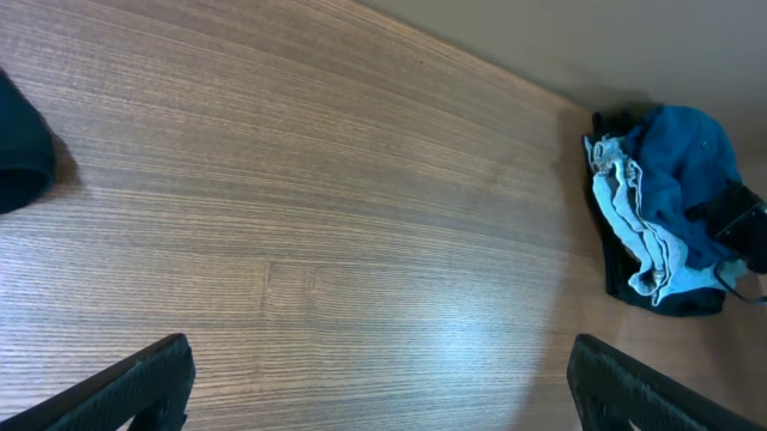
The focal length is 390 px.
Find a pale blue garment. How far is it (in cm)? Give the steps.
Position in the image: (664, 277)
Endpoints: (588, 160), (683, 291)
Span in pixels = √((683 − 588)² + (291 − 160)²) = 162 px
True span ≈ 21.3 cm
Distance from the camera = focal length × true span / span in pixels = 390 × 21.3 / 162 = 51.3 cm
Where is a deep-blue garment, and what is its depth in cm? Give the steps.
Position in the image: (677, 144)
Endpoints: (671, 107), (706, 266)
Span in pixels = √((706 − 671)² + (266 − 107)²) = 163 px
True span ≈ 20.7 cm
Distance from the camera = focal length × true span / span in pixels = 390 × 20.7 / 163 = 49.5 cm
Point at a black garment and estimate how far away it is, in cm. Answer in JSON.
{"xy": [28, 159], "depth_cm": 21.7}
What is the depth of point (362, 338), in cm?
32.2
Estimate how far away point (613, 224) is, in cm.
48.6
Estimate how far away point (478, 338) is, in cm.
38.1
